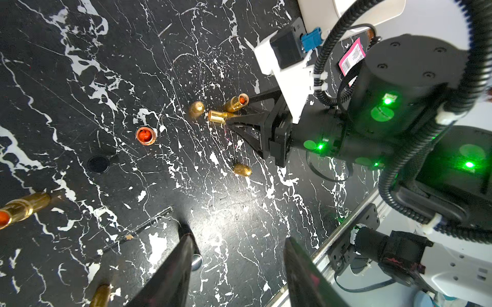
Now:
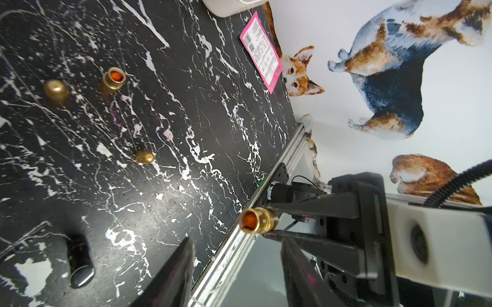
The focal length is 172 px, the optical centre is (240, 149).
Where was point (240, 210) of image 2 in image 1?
[316, 246]
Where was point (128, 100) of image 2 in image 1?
hidden
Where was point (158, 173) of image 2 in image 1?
[248, 187]
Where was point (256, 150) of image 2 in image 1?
[342, 182]
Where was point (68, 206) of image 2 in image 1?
[184, 199]
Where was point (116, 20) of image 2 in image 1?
[239, 56]
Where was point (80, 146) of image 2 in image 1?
[200, 152]
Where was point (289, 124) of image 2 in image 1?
hidden
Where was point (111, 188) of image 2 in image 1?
[213, 191]
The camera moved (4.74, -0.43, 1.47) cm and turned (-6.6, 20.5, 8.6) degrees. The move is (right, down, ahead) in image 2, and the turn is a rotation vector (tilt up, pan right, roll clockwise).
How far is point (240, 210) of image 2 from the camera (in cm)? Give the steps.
Same point in image 1: (316, 246)
Lens distortion: small, but non-square pixels can throw off triangulation
Estimated depth: about 42.7 cm
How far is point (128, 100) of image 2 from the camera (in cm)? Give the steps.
Same point in image 1: hidden, so can't triangulate
Estimated depth: about 25.2 cm
